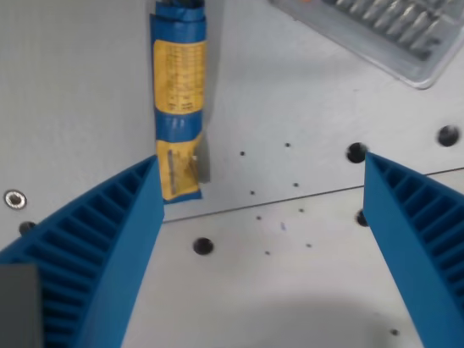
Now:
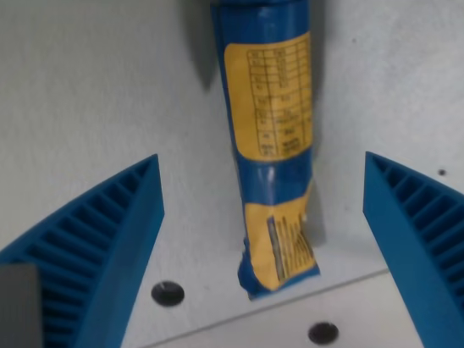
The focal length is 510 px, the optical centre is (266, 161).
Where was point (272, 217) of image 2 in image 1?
[171, 150]
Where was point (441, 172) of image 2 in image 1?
[287, 144]
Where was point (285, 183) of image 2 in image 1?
[181, 129]
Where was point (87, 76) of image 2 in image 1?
[67, 44]
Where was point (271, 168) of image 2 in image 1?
[174, 119]
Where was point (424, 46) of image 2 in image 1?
[279, 62]
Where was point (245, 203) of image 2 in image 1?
[156, 139]
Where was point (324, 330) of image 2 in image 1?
[204, 245]
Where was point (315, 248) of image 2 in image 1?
[201, 183]
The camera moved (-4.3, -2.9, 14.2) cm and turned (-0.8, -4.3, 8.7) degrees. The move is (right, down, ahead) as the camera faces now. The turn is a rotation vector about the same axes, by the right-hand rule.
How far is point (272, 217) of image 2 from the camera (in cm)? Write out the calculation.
Match in image 1: (171, 150)
Lens distortion: small
Without the rotation = (171, 150) rotated by (0.8, 4.3, -8.7) degrees = (209, 155)
Parallax in x = 209 - 272 = -63 px
Pixels from centre = 209 - 266 = -57 px
Depth = (focal length * move right - pixels from centre * move ahead) / parallax = (510 * (-4.3) - (-57) * 14.2) / (-63) = (-2193 - (-809.4)) / (-63) = -1383.6 / (-63) = 22.0 cm
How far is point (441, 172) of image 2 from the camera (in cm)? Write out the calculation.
Match in image 1: (287, 144)
Lens distortion: small
Without the rotation = (287, 144) rotated by (0.8, 4.3, -8.7) degrees = (322, 131)
Parallax in x = 322 - 441 = -119 px
Pixels from centre = 322 - 266 = 56 px
Depth = (focal length * move right - pixels from centre * move ahead) / parallax = (510 * (-4.3) - 56 * 14.2) / (-119) = (-2193 - 795.2) / (-119) = -2988.2 / (-119) = 25.1 cm
